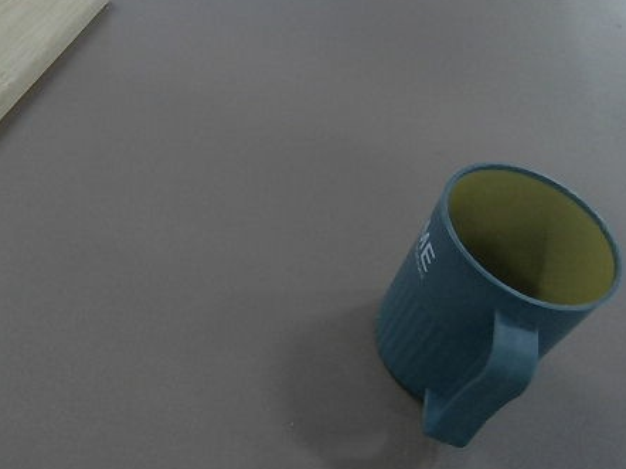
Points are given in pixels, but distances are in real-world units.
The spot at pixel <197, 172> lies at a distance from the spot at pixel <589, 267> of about 8.6 inches.
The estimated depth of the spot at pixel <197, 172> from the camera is 15.5 inches.
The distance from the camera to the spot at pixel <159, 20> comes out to 19.2 inches.
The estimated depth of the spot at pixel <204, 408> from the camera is 11.6 inches.
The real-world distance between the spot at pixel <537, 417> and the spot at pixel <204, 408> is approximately 6.7 inches.
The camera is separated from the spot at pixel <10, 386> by 10.9 inches.
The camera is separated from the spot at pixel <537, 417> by 13.6 inches.
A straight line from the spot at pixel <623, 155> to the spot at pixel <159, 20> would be 14.8 inches long.
